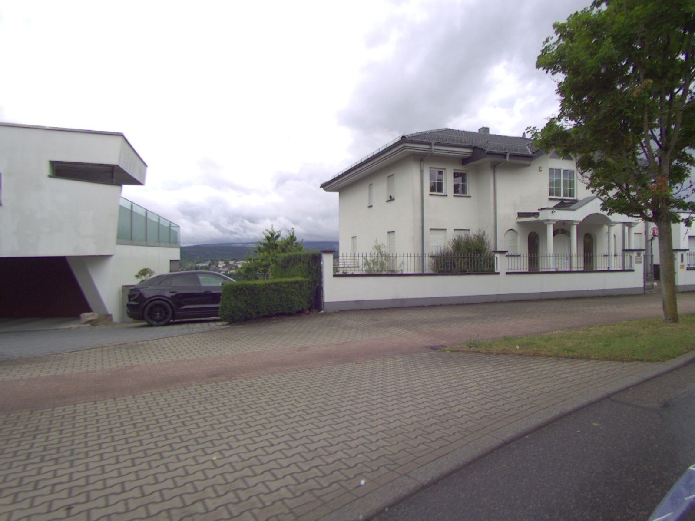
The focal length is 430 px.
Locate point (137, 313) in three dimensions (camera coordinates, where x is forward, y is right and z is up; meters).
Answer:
(12.65, -6.07, -1.47)

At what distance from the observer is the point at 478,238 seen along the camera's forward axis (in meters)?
18.9

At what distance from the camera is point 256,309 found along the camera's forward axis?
11616 millimetres

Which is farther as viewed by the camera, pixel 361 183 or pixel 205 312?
pixel 361 183

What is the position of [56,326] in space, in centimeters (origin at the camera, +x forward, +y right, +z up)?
(1617, -1071, -233)

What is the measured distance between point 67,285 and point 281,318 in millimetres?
12015

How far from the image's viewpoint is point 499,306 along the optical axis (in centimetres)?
1406

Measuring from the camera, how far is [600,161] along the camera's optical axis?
35.6 ft

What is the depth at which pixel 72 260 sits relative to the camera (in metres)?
16.2

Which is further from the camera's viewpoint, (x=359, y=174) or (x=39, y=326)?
(x=359, y=174)

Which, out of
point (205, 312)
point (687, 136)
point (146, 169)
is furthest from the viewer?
point (146, 169)

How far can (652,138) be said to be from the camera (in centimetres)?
889

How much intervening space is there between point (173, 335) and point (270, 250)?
1923cm

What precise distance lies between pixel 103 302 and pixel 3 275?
16.5 feet

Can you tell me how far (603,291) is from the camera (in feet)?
54.1

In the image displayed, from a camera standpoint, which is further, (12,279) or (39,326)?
(12,279)

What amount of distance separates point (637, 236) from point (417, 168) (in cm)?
1520

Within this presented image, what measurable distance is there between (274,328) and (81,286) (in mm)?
10777

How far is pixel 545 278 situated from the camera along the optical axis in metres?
15.8

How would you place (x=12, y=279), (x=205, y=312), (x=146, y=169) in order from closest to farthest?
(x=205, y=312)
(x=12, y=279)
(x=146, y=169)

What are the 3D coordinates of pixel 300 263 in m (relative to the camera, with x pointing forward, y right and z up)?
(14.06, -1.52, -0.09)

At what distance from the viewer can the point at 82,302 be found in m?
18.6

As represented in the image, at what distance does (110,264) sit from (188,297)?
7.00 metres
